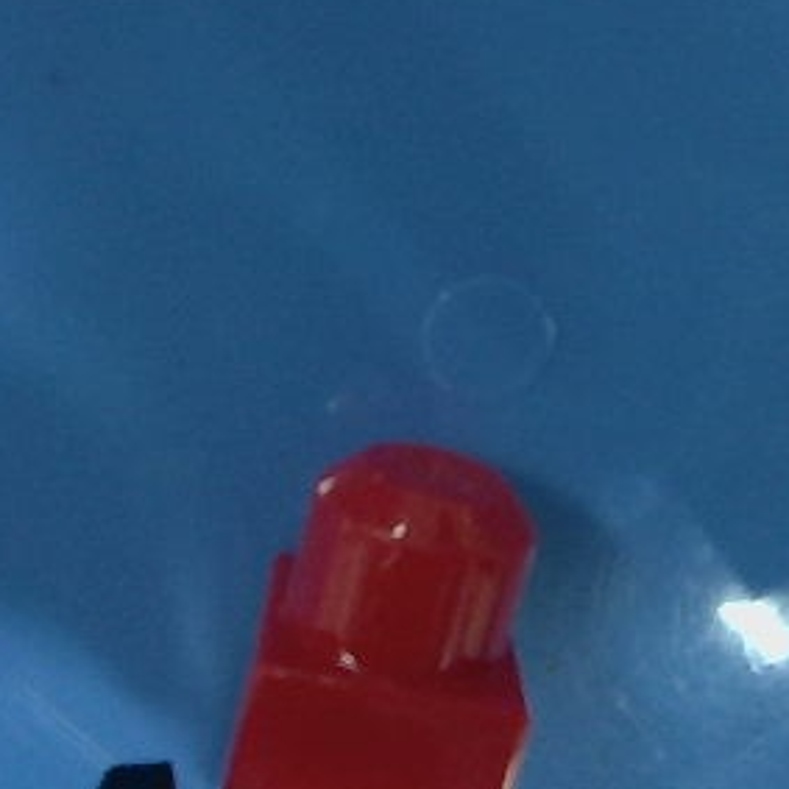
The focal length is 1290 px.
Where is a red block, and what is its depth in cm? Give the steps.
Location: (380, 737)
Edge pixels: (249, 688), (518, 749)
Apparent size = sqrt((518 - 249)^2 + (749 - 688)^2) = 276 px
Real size: about 3.0 cm
Depth = focal length * real size / apparent size = 1290 * 3.0 / 276 = 14.0 cm
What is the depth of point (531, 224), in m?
0.158
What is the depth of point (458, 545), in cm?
14.4
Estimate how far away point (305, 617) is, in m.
0.145
